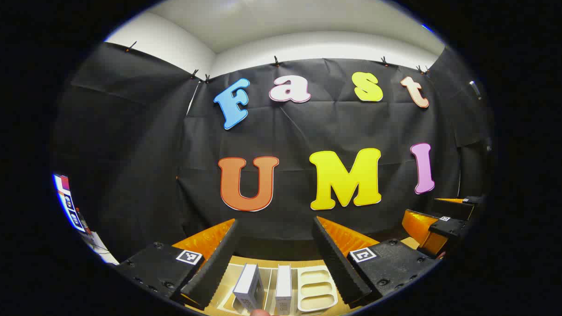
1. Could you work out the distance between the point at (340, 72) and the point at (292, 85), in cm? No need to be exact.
Around 31 centimeters, point to point.
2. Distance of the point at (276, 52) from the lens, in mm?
That's 1045 millimeters.
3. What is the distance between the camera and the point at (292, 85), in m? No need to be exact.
0.68 meters, roughly.
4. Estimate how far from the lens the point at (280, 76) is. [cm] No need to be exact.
72 centimeters, roughly.
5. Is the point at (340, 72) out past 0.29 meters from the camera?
Yes
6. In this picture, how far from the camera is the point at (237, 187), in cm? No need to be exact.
Its depth is about 62 centimeters.
